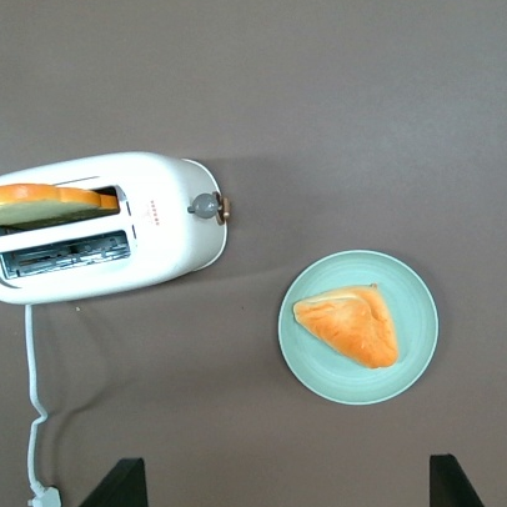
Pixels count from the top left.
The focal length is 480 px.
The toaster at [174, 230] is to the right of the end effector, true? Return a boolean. False
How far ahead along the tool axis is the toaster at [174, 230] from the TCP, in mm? Still 306 mm.
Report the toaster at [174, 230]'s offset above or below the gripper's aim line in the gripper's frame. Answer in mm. Move 68 mm up.
